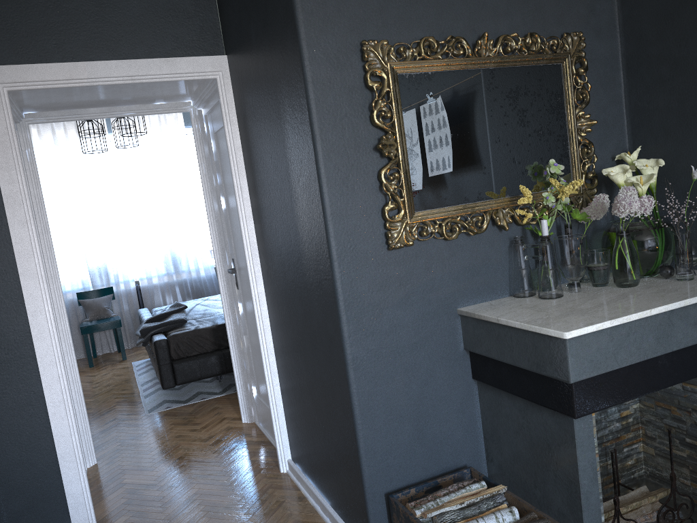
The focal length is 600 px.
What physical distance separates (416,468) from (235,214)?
1984mm

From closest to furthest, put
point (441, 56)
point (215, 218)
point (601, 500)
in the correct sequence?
point (601, 500) < point (441, 56) < point (215, 218)

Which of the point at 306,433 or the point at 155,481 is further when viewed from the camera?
the point at 155,481

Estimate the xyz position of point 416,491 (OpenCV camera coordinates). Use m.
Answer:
(0.26, 0.86, 2.36)

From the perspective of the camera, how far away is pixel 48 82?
2815mm

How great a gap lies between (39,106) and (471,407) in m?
2.91

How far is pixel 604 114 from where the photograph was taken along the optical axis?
267cm

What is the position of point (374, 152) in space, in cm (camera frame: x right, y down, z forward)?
(10, -44, 226)

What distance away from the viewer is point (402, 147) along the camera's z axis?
2.27 metres

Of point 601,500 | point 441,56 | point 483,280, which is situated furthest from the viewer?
point 483,280

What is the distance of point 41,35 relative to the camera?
2813 millimetres

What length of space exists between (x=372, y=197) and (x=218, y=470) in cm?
210

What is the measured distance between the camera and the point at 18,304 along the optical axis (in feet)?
9.33

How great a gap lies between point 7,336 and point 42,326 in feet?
0.53

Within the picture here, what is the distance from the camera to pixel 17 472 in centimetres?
289

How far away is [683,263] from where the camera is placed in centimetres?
235

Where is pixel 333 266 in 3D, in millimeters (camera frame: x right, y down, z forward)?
(-57, -17, 2228)

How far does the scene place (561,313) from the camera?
2127 millimetres

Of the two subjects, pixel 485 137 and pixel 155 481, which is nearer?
pixel 485 137

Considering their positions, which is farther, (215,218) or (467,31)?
(215,218)

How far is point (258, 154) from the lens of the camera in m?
2.89

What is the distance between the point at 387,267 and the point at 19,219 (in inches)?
69.1

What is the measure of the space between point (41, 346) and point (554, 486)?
92.1 inches
